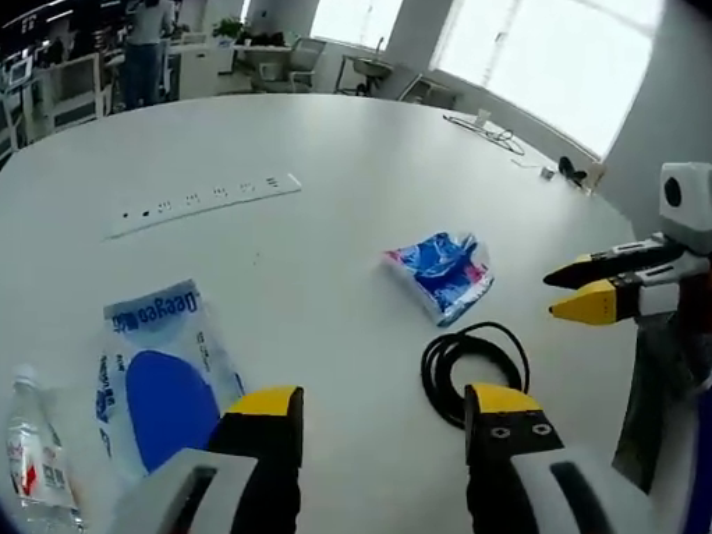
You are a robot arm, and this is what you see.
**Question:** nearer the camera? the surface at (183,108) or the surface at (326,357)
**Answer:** the surface at (326,357)

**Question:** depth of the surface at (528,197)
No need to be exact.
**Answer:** 68 cm

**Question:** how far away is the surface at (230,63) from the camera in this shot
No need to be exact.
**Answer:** 375 cm

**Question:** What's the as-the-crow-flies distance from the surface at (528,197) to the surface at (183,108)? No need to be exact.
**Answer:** 98 cm

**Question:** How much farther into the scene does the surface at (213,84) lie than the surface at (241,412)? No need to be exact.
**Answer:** 218 cm

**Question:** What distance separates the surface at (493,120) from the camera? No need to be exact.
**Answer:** 199 cm

